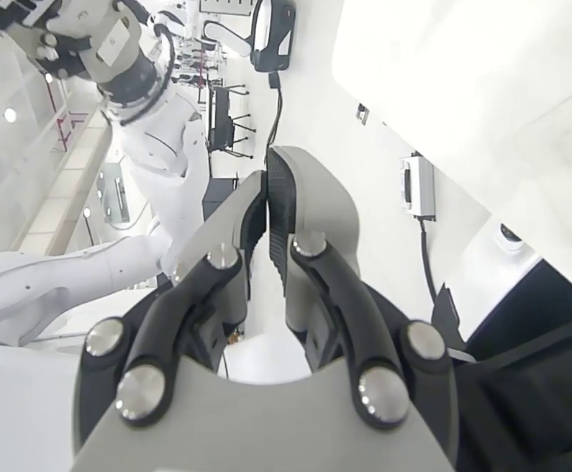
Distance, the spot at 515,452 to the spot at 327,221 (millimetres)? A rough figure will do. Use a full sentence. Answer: From the spot at 515,452 to the spot at 327,221 it is 694 mm.
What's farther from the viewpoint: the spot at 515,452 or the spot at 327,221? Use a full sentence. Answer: From the camera's viewpoint, the farther of the spot at 515,452 and the spot at 327,221 is the spot at 515,452.
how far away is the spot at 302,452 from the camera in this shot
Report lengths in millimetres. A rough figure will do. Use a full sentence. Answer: The depth at the spot at 302,452 is 59 mm.
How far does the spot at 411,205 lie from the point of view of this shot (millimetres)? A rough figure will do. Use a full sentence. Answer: The camera is separated from the spot at 411,205 by 1383 mm.
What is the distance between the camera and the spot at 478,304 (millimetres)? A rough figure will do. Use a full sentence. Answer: Measured from the camera, the spot at 478,304 is 759 mm away.
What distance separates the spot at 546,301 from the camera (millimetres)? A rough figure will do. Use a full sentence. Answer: The distance between the lens and the spot at 546,301 is 662 mm.
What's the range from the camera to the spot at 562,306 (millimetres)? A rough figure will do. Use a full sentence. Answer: The spot at 562,306 appears at a camera distance of 652 mm.
